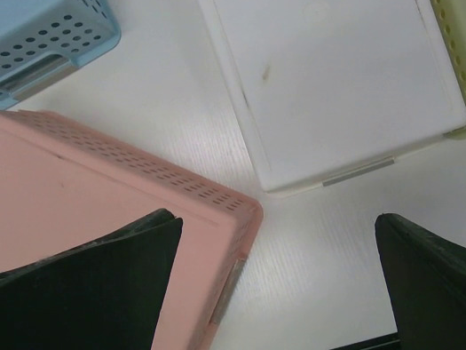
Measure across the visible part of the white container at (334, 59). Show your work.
Physical size ≈ 18.9 cm
Edges: (227, 85), (434, 17)
Size in the image = √((434 - 227)² + (85 - 17)²) = 218 px
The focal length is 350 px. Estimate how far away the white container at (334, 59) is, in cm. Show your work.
Depth = focal length · physical size / size in the image = 350 · 18.9 / 218 = 30.3 cm
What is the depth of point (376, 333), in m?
0.39
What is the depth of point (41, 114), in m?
0.38
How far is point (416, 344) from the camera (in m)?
0.11
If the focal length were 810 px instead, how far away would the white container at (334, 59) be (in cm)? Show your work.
Depth = focal length · physical size / size in the image = 810 · 18.9 / 218 = 70.2 cm
